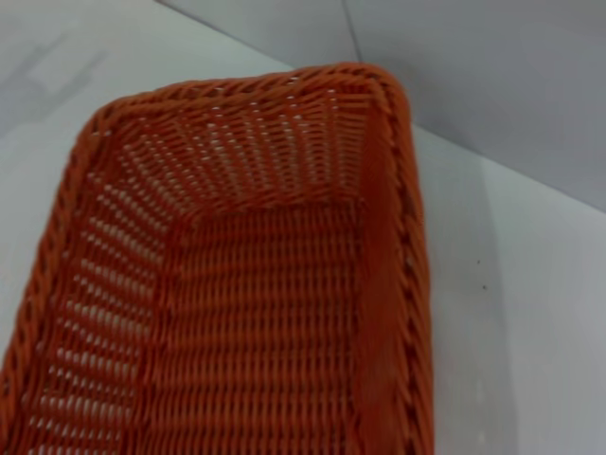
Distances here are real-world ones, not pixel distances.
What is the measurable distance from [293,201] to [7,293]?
21.2 centimetres

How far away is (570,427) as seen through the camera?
28.4 cm

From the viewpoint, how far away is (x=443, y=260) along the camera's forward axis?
13.43 inches

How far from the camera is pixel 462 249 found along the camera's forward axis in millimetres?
340

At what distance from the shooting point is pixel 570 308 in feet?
1.018

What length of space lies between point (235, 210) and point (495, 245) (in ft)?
0.564

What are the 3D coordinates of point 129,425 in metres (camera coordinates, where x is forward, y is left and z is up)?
(0.337, 0.105, -0.114)

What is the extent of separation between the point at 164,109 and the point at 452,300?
0.199 metres

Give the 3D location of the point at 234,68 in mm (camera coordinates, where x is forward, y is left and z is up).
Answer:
(437, 57, 122)

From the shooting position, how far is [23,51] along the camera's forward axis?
51.1 centimetres

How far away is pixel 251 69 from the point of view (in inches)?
17.04

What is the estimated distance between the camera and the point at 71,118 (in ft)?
1.522

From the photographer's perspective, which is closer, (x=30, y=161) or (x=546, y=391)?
(x=546, y=391)

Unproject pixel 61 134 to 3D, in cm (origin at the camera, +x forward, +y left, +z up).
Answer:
(46.1, 19.8, 7.5)

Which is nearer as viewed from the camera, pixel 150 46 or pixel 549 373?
pixel 549 373

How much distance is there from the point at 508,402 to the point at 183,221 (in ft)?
0.766

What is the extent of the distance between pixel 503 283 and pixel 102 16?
0.397m

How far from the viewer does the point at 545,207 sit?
33.8cm

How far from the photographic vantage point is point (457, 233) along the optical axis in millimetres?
346

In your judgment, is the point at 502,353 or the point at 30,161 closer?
the point at 502,353

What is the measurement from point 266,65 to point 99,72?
0.145 meters
